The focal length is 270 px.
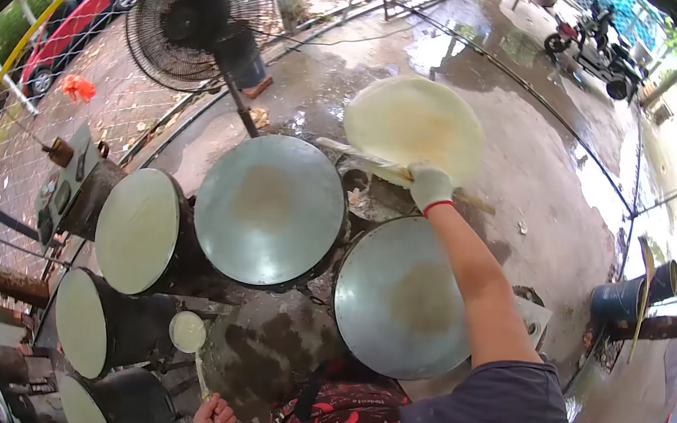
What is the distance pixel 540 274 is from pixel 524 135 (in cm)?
107.7

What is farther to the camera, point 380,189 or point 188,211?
point 380,189

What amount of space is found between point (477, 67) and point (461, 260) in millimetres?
2413

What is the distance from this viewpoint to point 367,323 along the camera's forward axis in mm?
568

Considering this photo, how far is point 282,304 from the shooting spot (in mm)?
1343

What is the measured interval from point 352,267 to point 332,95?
157.4 centimetres

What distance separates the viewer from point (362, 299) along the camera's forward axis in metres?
0.579

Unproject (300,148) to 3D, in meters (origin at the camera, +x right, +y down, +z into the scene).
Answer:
(-0.102, -0.166, 0.699)

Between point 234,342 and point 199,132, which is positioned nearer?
point 234,342

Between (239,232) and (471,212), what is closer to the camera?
(239,232)

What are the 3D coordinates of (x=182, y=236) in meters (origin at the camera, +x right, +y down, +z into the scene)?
(-0.429, 0.067, 0.653)

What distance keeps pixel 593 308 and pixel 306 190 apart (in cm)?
233.2

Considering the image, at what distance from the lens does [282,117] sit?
176.6cm

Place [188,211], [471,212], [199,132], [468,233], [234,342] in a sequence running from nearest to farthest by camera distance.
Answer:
[468,233] → [188,211] → [234,342] → [471,212] → [199,132]

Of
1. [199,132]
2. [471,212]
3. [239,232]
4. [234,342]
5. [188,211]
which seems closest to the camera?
[239,232]

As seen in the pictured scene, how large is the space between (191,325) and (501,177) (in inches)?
74.04

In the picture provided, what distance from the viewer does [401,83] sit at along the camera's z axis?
713 millimetres

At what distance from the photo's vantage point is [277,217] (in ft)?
2.092

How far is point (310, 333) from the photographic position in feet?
4.245

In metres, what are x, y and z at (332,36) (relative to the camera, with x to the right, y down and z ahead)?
(-0.065, -1.534, 2.016)

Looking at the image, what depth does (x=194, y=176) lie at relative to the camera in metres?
1.633

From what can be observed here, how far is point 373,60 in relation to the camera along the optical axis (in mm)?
1996

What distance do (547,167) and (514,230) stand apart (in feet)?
2.391
